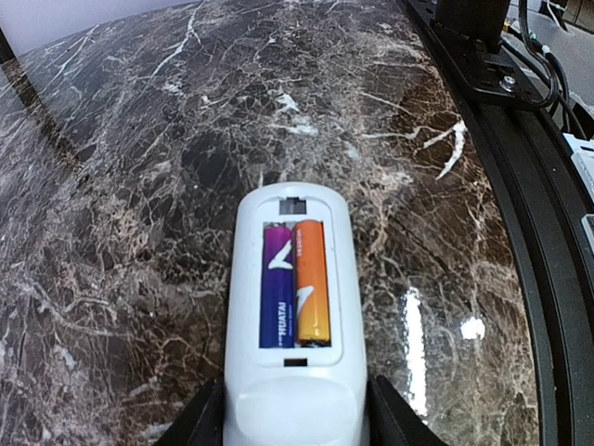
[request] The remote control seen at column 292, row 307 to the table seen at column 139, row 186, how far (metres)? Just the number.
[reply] 0.110
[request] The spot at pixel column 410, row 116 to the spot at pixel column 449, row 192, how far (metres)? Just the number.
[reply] 0.058
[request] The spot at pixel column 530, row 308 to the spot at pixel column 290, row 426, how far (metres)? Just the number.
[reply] 0.109
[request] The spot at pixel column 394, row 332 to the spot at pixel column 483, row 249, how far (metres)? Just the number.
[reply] 0.057
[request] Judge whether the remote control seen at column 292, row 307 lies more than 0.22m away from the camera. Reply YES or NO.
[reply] NO
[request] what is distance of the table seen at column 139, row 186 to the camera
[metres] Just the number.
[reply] 0.156
